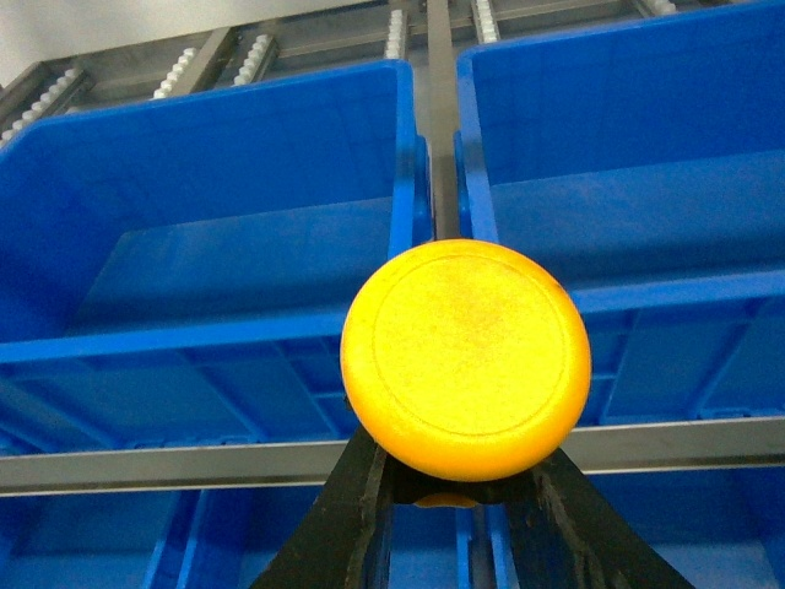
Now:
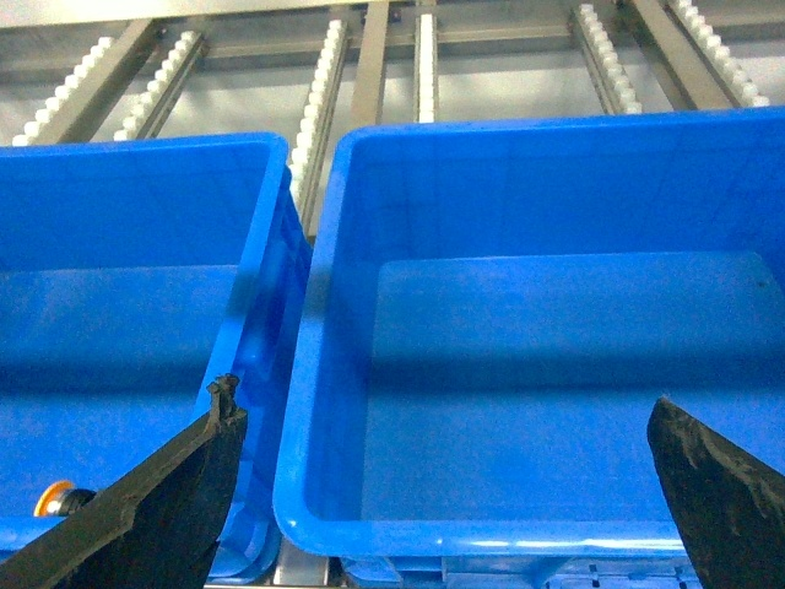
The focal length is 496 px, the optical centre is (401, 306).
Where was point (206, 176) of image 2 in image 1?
[335, 106]
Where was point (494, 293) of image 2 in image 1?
[596, 202]
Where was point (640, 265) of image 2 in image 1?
[735, 166]
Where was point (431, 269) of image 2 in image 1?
[532, 188]
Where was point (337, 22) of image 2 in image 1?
[399, 11]
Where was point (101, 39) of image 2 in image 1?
[186, 50]
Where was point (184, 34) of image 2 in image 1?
[259, 38]
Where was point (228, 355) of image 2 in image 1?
[409, 207]
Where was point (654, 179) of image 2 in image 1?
[749, 70]
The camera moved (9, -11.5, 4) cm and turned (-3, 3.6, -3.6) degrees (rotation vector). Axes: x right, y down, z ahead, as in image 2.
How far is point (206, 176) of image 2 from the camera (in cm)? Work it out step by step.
Match in image 1: (335, 106)
Lens distortion: small
Corrected for the turn = (335, 106) rotated by (3, -3.6, 3.6) degrees = (315, 68)
Shift in x = 315 - 206 = 109 px
Pixels from centre = 315 - 401 = -86 px
Depth = (focal length · move right - pixels from centre · move ahead) / shift = (496 · 9 - (-86) · 4) / 109 = (4464 - (-344)) / 109 = 4808 / 109 = 44.1 cm
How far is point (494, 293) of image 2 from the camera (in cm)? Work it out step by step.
Match in image 1: (596, 202)
Lens distortion: small
Corrected for the turn = (596, 202) rotated by (3, -3.6, 3.6) degrees = (570, 189)
Shift in y = 189 - 293 = -104 px
Pixels from centre = 189 - 306 = -117 px
Depth = (focal length · move down - pixels from centre · move ahead) / shift = (496 · (-11.5) - (-117) · 4) / (-104) = (-5704 - (-468)) / (-104) = -5236 / (-104) = 50.3 cm
